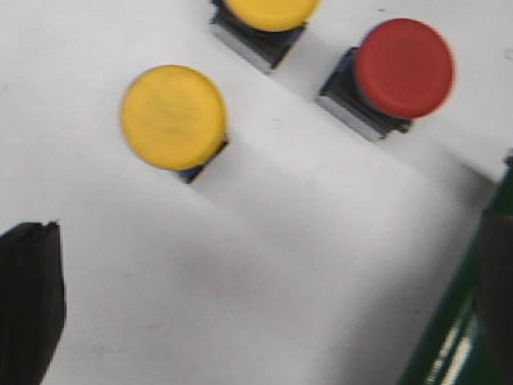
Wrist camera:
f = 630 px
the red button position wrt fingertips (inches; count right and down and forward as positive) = 2, 0, 5
